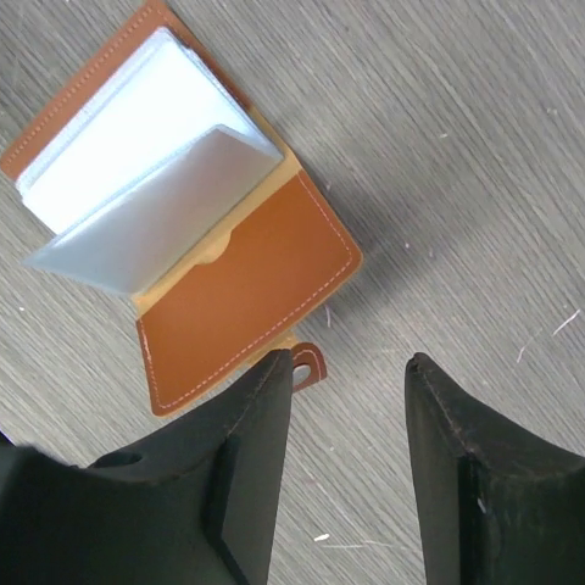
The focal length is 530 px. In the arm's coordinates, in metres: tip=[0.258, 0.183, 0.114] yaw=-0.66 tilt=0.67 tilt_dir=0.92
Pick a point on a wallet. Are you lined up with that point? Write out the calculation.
Wallet: pixel (277, 255)
Going straight down, the gripper lands at: (351, 294)
Error right in the picture ≈ -0.029 m
Error up in the picture ≈ 0.023 m
Picture right, in the arm's axes = (cos(yaw), sin(yaw)) = (cos(-0.66), sin(-0.66)) = (0.790, -0.613)
Picture up, in the arm's axes = (-sin(yaw), cos(yaw)) = (0.613, 0.790)
Move = error right * picture right + error up * picture up = -0.029 * (0.790, -0.613) + 0.023 * (0.613, 0.790) = (-0.009, 0.036) m
Target = tip + move = (0.258, 0.183) + (-0.009, 0.036) = (0.249, 0.219) m
Distance to move = sqrt((-0.009)^2 + 0.036^2) = 0.037 m
Lined up (within 0.02 m)? 0.037 >= 0.02, so no
